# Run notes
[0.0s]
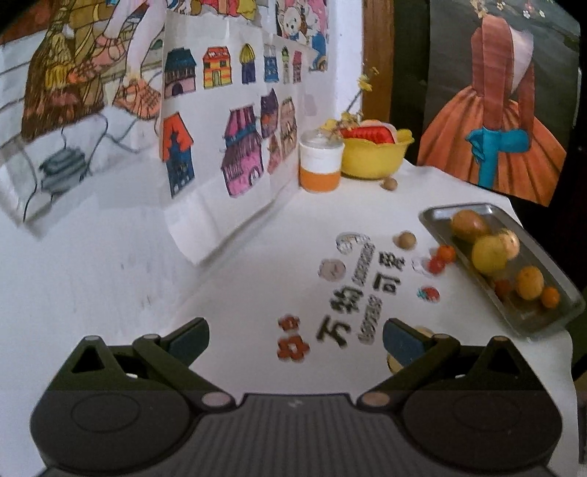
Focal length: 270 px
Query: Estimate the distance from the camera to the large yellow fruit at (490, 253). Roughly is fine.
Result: 28 cm
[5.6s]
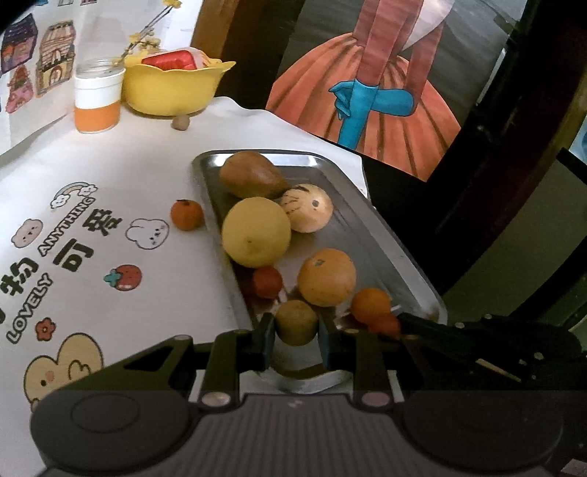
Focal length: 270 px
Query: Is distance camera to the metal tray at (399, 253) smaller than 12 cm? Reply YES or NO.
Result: NO
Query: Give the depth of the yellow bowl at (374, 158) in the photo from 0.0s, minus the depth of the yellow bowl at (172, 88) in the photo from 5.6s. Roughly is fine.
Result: 18 cm
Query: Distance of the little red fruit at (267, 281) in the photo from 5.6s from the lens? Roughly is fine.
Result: 20 cm
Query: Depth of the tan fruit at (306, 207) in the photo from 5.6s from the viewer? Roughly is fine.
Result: 25 cm
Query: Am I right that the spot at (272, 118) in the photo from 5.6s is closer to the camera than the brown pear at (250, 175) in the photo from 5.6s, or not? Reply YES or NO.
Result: NO
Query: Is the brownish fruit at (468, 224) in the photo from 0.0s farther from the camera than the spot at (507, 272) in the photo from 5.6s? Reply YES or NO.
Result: NO
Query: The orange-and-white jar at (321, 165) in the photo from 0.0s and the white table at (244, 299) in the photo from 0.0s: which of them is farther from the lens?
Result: the orange-and-white jar
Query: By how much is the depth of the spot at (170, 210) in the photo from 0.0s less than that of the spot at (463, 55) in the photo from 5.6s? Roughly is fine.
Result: 28 cm
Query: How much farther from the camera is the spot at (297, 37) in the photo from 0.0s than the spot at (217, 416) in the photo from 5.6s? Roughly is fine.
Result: 31 cm
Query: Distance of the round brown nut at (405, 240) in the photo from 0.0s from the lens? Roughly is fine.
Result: 36 cm
